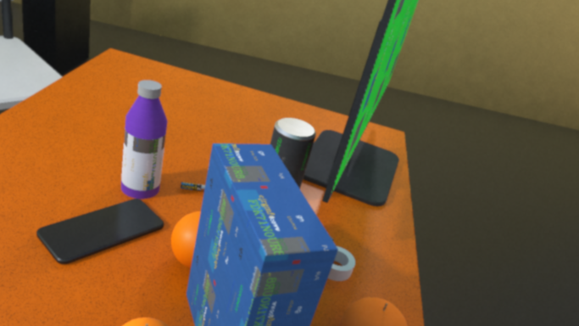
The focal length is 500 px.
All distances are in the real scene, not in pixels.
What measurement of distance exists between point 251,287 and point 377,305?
212mm

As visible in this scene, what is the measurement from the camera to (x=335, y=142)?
1025 millimetres

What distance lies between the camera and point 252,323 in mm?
415

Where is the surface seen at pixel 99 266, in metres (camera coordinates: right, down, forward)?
(-0.231, 0.125, 0.610)

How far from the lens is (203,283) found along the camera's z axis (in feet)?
1.74

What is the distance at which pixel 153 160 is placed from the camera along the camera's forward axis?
28.03 inches

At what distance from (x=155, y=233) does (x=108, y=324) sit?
0.531ft

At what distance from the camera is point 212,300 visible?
50.2 cm

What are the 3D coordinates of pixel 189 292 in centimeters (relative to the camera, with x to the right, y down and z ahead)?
(-11.7, 15.2, 58.8)

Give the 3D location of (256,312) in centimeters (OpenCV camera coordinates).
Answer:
(-2.7, 12.2, 40.9)

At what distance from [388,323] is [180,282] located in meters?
0.26

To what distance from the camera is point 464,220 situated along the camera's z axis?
2.19 meters

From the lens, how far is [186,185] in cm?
77.9

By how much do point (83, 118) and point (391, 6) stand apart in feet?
1.94

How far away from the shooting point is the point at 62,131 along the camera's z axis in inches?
33.23

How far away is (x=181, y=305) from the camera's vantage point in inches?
23.13
